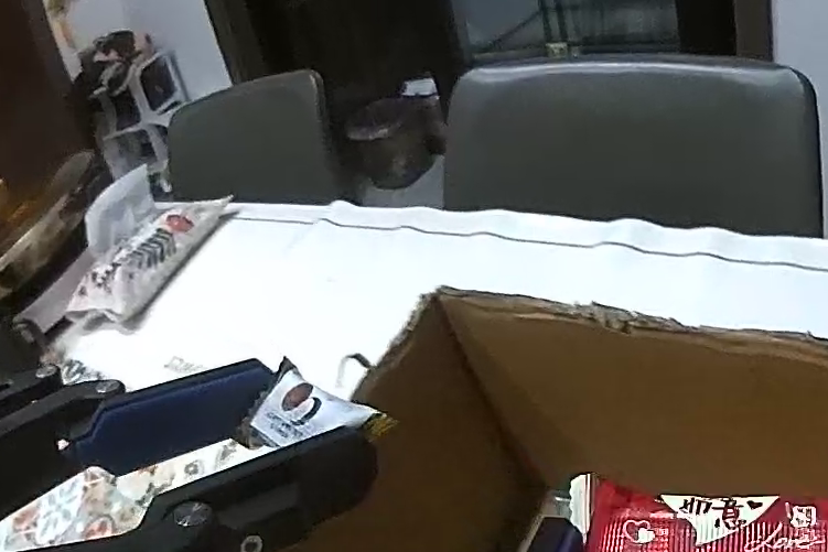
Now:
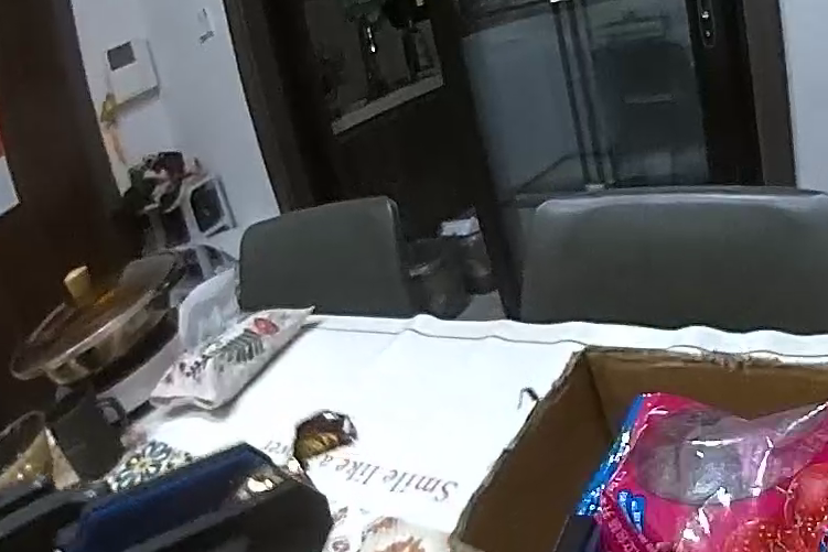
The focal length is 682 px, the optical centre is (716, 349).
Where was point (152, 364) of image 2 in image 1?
[68, 275]
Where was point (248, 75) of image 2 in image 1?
out of view
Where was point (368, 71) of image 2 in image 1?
out of view
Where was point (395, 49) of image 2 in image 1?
out of view
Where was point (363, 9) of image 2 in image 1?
out of view
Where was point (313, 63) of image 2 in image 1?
out of view
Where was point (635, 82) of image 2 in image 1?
out of view
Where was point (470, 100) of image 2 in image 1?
out of view
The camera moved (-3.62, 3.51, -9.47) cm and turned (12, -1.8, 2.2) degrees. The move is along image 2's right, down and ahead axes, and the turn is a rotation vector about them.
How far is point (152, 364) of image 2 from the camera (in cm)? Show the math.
Same point in image 1: (68, 275)
Lens distortion: too large to triangulate
Estimated depth: about 66.5 cm
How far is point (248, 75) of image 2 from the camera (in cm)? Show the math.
Same point in image 1: out of view, so can't triangulate
Estimated depth: about 152.9 cm
